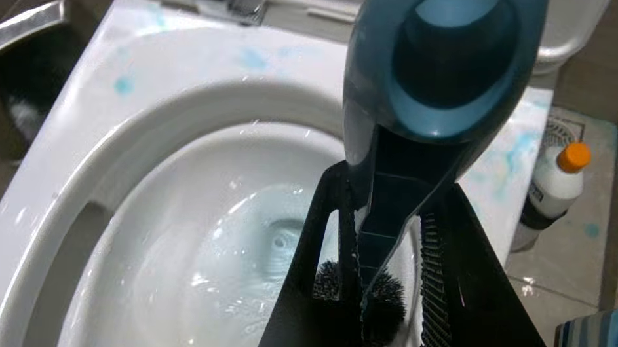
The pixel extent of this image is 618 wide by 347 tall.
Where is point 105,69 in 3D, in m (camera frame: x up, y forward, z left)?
(0.090, 0.385, 0.175)

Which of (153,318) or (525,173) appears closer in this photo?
(525,173)

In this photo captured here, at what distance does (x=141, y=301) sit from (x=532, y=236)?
0.53 meters

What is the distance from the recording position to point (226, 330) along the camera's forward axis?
16.72 inches

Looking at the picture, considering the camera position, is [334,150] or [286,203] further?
[286,203]

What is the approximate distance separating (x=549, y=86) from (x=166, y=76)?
1.061ft

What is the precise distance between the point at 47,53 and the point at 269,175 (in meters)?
0.40

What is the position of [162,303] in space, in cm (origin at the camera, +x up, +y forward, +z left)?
(-13.0, 42.5, 14.5)

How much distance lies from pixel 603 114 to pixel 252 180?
68.7 cm

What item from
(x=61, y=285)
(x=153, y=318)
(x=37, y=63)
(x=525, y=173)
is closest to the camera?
(x=525, y=173)

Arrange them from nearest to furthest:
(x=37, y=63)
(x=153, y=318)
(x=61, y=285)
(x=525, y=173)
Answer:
(x=525, y=173), (x=61, y=285), (x=153, y=318), (x=37, y=63)

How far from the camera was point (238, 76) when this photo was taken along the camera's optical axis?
372mm

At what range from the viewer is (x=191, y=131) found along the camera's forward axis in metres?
0.41

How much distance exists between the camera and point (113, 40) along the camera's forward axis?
396 millimetres

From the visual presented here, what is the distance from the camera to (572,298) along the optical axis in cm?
63.7

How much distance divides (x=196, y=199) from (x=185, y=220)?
0.080 feet

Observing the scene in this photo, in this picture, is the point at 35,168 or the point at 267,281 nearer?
the point at 35,168

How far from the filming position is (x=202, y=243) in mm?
454

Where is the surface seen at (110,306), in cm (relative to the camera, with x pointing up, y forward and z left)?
(-12.2, 39.1, 18.0)

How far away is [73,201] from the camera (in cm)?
35.4

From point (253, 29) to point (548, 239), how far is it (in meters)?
0.60

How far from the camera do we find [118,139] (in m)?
0.36

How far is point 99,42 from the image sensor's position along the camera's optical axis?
39.7 centimetres
